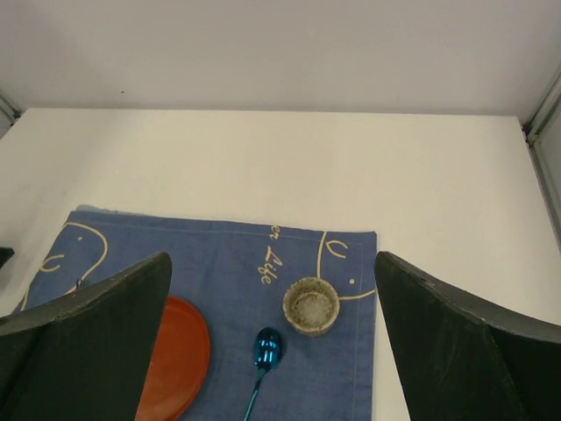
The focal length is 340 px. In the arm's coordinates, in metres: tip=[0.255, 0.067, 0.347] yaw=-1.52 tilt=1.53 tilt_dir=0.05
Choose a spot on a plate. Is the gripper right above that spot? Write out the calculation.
Plate: pixel (178, 367)
Spot straight below the gripper: (306, 397)
Offset right in the picture ≈ -0.164 m
Offset up in the picture ≈ 0.037 m
Picture right, in the arm's axes = (cos(yaw), sin(yaw)) = (cos(-1.52), sin(-1.52)) = (0.051, -0.999)
Picture up, in the arm's axes = (-sin(yaw), cos(yaw)) = (0.999, 0.051)
Move = offset right * picture right + offset up * picture up = -0.164 * (0.051, -0.999) + 0.037 * (0.999, 0.051) = (0.029, 0.166) m
Target = tip + move = (0.255, 0.067) + (0.029, 0.166) = (0.284, 0.233) m
Length of the move = sqrt(0.029^2 + 0.166^2) = 0.169 m
Lined up (within 0.02 m)? 0.169 >= 0.02, so no
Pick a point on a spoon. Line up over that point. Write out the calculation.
Spoon: pixel (267, 346)
Spot straight below the gripper: (306, 397)
Offset right in the picture ≈ -0.043 m
Offset up in the picture ≈ 0.053 m
Picture right, in the arm's axes = (cos(yaw), sin(yaw)) = (cos(-1.52), sin(-1.52)) = (0.051, -0.999)
Picture up, in the arm's axes = (-sin(yaw), cos(yaw)) = (0.999, 0.051)
Move = offset right * picture right + offset up * picture up = -0.043 * (0.051, -0.999) + 0.053 * (0.999, 0.051) = (0.051, 0.046) m
Target = tip + move = (0.255, 0.067) + (0.051, 0.046) = (0.306, 0.113) m
Length of the move = sqrt(0.051^2 + 0.046^2) = 0.069 m
Lined up to begin with (within 0.02 m)? 0.069 >= 0.02, so no
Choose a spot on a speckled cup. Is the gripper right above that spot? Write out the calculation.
Speckled cup: pixel (310, 302)
Spot straight below the gripper: (306, 397)
Offset right in the picture ≈ 0.012 m
Offset up in the picture ≈ 0.118 m
Picture right, in the arm's axes = (cos(yaw), sin(yaw)) = (cos(-1.52), sin(-1.52)) = (0.051, -0.999)
Picture up, in the arm's axes = (-sin(yaw), cos(yaw)) = (0.999, 0.051)
Move = offset right * picture right + offset up * picture up = 0.012 * (0.051, -0.999) + 0.118 * (0.999, 0.051) = (0.118, -0.006) m
Target = tip + move = (0.255, 0.067) + (0.118, -0.006) = (0.373, 0.061) m
Length of the move = sqrt(0.118^2 + (-0.006)^2) = 0.118 m
Lined up (within 0.02 m)? 0.118 >= 0.02, so no
